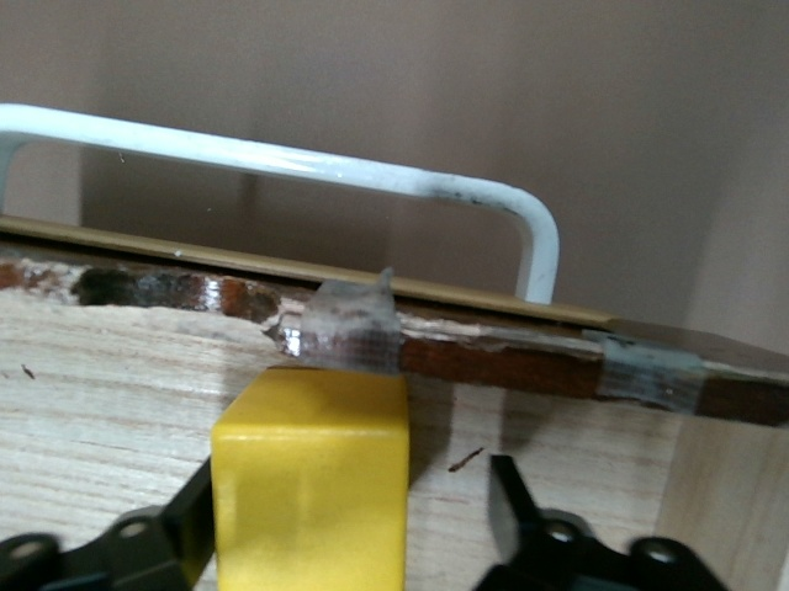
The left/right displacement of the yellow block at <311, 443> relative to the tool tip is 0.011 m left.
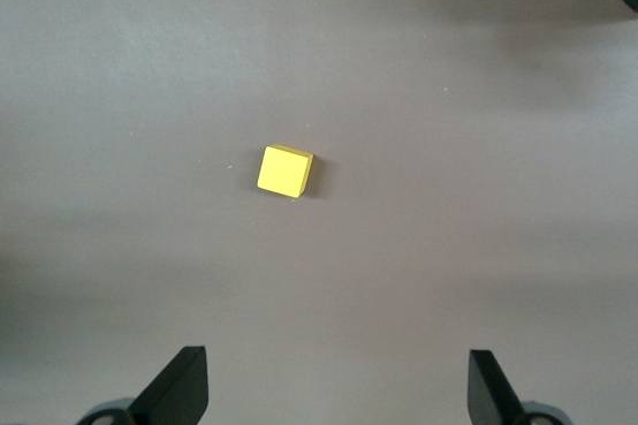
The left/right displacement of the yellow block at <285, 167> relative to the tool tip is 0.085 m left.
